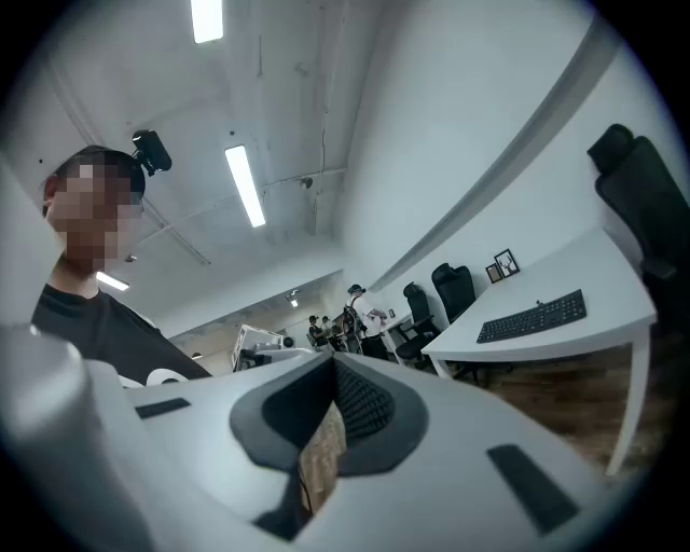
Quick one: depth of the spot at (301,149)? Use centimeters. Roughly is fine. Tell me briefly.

Approximately 181 cm.

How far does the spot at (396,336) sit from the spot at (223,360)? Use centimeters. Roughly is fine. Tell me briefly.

Around 482 cm.

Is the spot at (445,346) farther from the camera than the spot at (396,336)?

no

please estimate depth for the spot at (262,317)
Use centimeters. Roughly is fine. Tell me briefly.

It's 460 cm away.

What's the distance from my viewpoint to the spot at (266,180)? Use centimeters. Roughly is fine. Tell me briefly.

198 cm or so.

